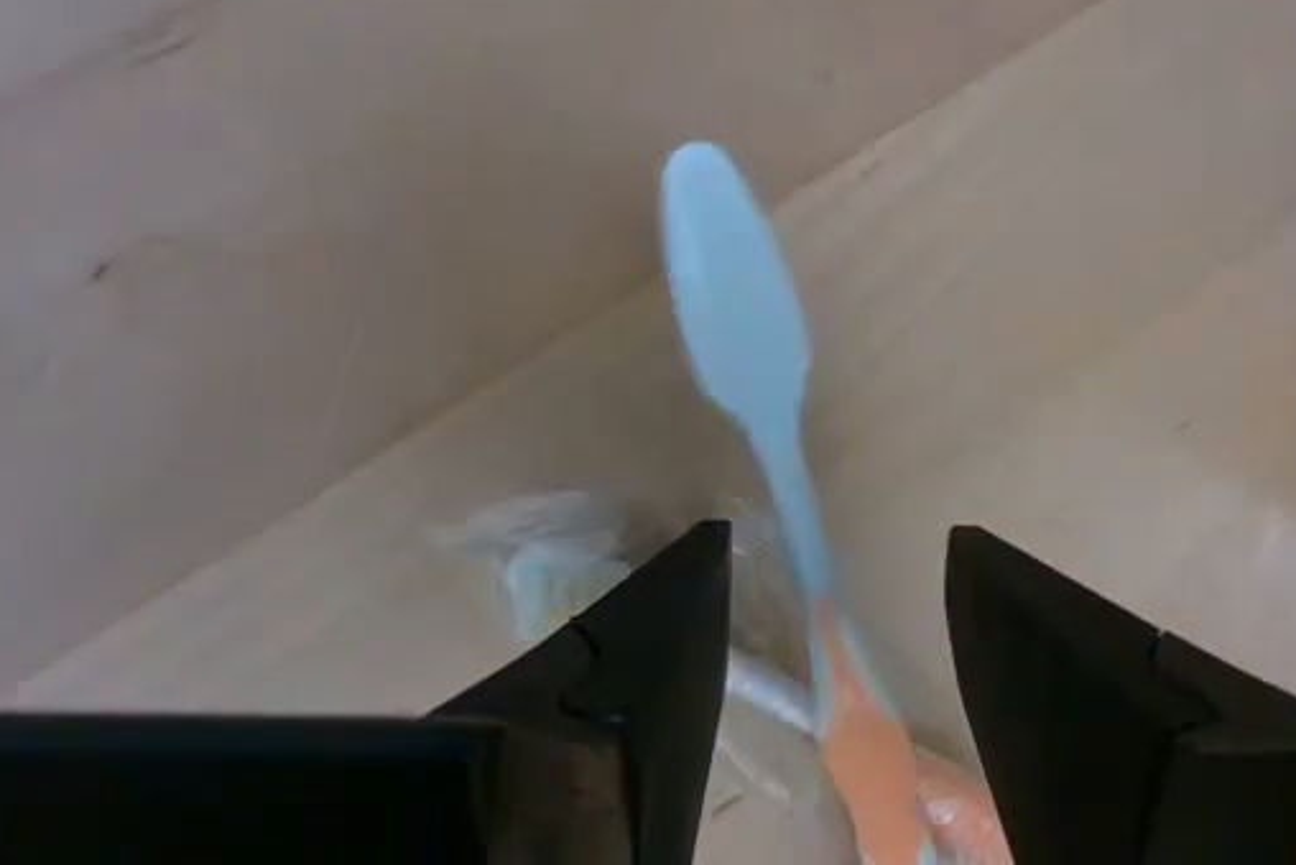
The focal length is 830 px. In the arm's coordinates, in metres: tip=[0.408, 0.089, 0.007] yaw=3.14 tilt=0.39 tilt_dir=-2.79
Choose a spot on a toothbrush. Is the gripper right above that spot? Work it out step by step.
Toothbrush: at (766, 432)
Where the gripper would land: (810, 536)
Gap right in the picture ~ -0.007 m
Gap up in the picture ~ 0.016 m
Picture right, in the arm's axes = (cos(yaw), sin(yaw)) = (cos(3.14), sin(3.14)) = (-1.000, 0.002)
Picture up, in the arm's axes = (-sin(yaw), cos(yaw)) = (-0.002, -1.000)
Move = gap right * picture right + gap up * picture up = -0.007 * (-1.000, 0.002) + 0.016 * (-0.002, -1.000) = (0.007, -0.016) m
New position = tip + move = (0.408, 0.089) + (0.007, -0.016) = (0.415, 0.073) m
Length of the move = sqrt(0.007**2 + (-0.016)**2) = 0.017 m
Lined up (within 0.02 m)? 0.017 < 0.02, so yes
